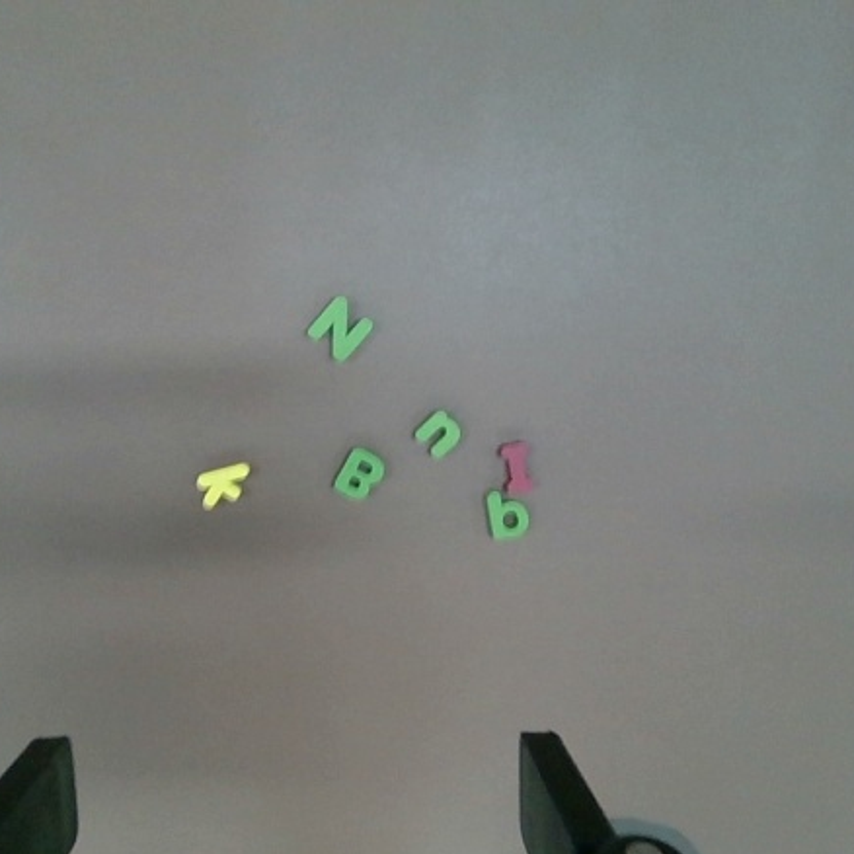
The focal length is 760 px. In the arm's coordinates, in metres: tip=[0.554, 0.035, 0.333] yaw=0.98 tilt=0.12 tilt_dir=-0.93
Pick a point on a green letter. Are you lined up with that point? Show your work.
Green letter: at (359, 472)
Going straight down, the gripper lands at: (346, 447)
Gap right in the image ≈ 0.008 m
Gap up in the image ≈ -0.016 m
Image right, in the arm's axes = (cos(yaw), sin(yaw)) = (cos(0.98), sin(0.98)) = (0.557, 0.830)
Image up, in the arm's axes = (-sin(yaw), cos(yaw)) = (-0.830, 0.557)
Move = gap right × image right + gap up × image up = 0.008 × (0.557, 0.830) + (-0.016) × (-0.830, 0.557) = (0.018, -0.002) m
Goal = tip + move = (0.554, 0.035) + (0.018, -0.002) = (0.572, 0.033) m
Length of the move = √(0.018² + (-0.002)²) = 0.018 m
Lined up (within 0.02 m)? 0.018 < 0.02, so yes
